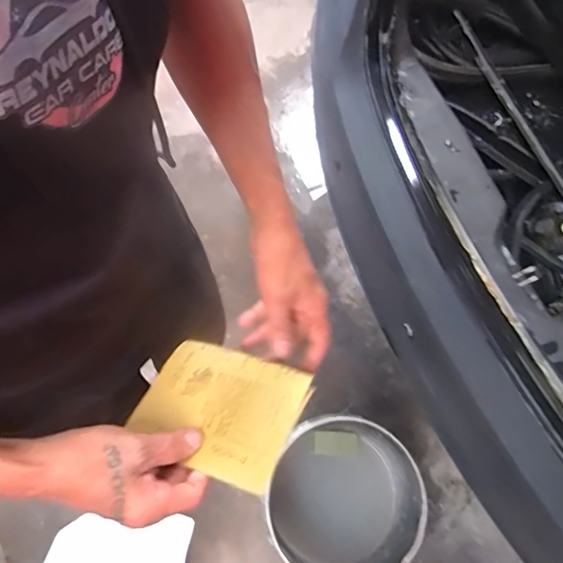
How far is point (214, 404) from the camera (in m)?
0.425
